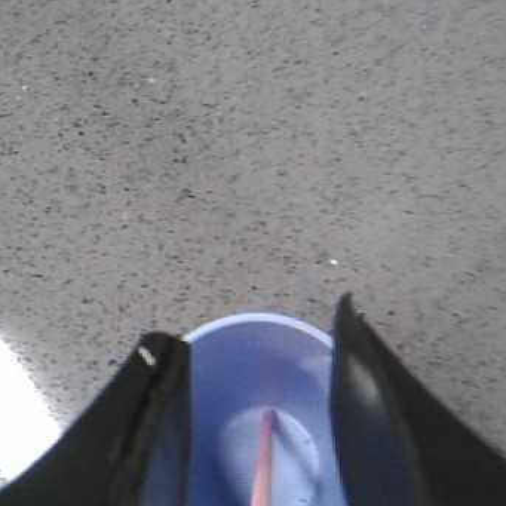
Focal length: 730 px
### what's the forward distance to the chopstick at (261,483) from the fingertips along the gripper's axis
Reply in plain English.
Something like 0.12 m.

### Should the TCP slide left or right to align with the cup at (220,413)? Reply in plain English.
From what I can see, left.

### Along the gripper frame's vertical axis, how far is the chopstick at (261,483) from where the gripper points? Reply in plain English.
Move the gripper 0.13 m down.

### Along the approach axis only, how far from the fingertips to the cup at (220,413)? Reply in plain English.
Still 0.16 m.

